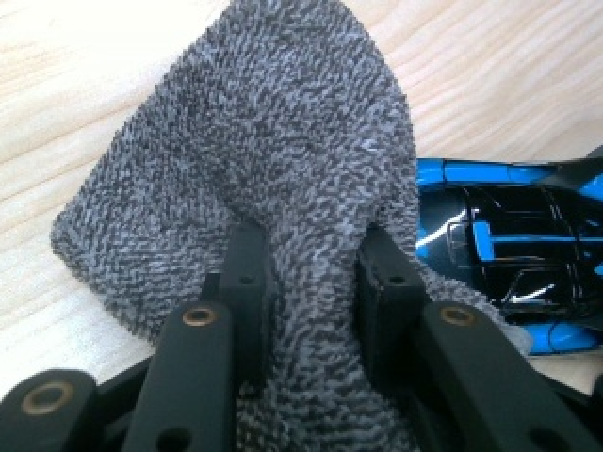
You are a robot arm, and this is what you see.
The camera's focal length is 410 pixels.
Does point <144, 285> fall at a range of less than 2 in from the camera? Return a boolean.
false
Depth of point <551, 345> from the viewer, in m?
0.128 m, roughly.
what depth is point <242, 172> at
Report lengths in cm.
Around 9.4 cm.
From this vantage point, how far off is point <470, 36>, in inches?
It's 7.9 in away.
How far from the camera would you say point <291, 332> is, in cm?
7.7 cm.
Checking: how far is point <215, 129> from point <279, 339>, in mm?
It comes to 50 mm.
